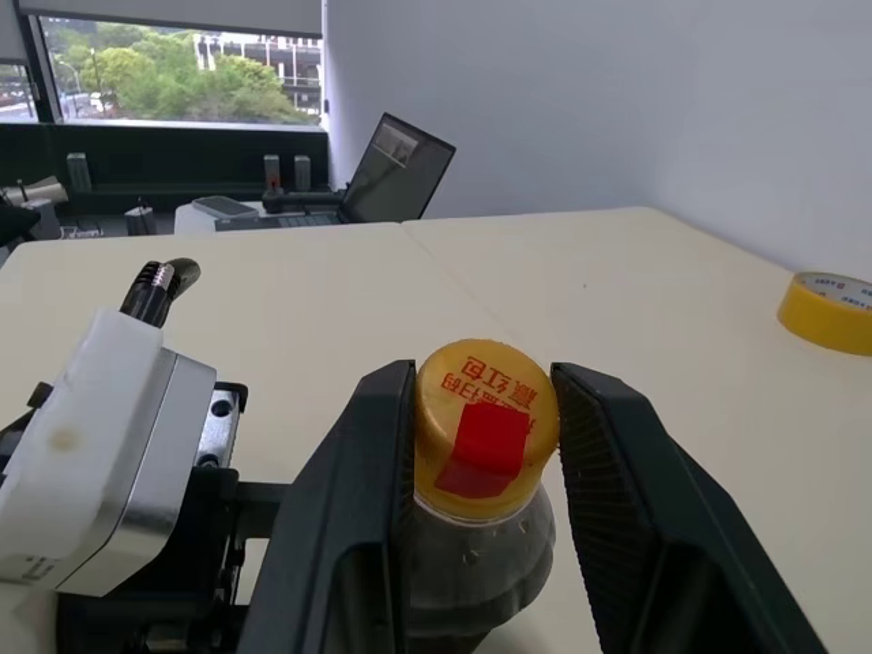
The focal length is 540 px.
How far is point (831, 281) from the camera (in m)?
0.523
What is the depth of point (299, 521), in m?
0.062
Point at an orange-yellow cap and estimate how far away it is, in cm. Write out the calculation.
Pixel: (485, 402)
Opposite edges: (487, 341), (487, 518)
Size in pixels = 518 − 341 = 177 px
Physical size ≈ 3.1 cm
Distance from the camera = focal length × physical size ÷ size in pixels = 540 × 3.1 ÷ 177 = 9.5 cm
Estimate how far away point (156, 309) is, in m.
0.127
